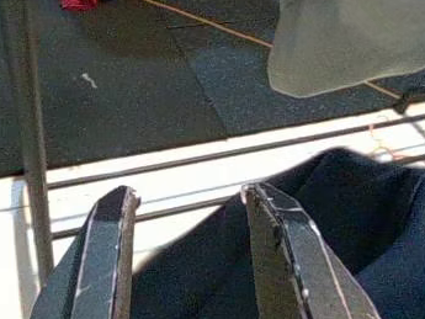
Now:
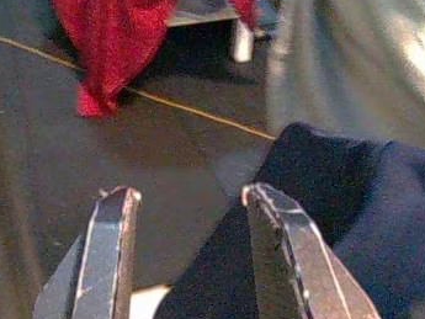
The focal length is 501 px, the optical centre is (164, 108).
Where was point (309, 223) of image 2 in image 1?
on the gripper
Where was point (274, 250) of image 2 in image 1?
on the gripper
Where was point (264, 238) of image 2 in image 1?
on the gripper
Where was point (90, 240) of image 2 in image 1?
on the gripper
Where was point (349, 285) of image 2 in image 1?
on the gripper
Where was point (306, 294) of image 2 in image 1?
on the gripper
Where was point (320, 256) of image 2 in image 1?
on the gripper
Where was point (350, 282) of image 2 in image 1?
on the gripper
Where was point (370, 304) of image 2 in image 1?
on the gripper
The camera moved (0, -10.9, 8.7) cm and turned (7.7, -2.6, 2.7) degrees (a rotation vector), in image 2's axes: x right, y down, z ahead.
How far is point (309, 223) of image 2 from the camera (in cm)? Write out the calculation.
Match in image 1: it moves with the camera, so can't triangulate
Depth: about 9.2 cm
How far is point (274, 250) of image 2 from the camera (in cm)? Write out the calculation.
Match in image 1: it moves with the camera, so can't triangulate
Depth: about 9.2 cm
